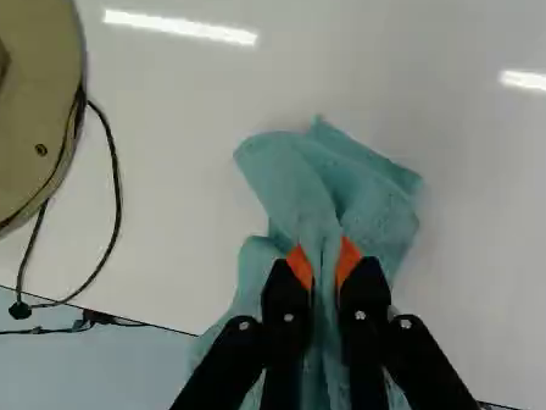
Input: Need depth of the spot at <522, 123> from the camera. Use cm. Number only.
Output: 21.7
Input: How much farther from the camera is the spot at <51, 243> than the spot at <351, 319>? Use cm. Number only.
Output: 24.0
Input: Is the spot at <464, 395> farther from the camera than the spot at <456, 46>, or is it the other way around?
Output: spot at <456, 46>
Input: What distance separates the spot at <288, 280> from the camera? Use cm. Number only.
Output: 13.4
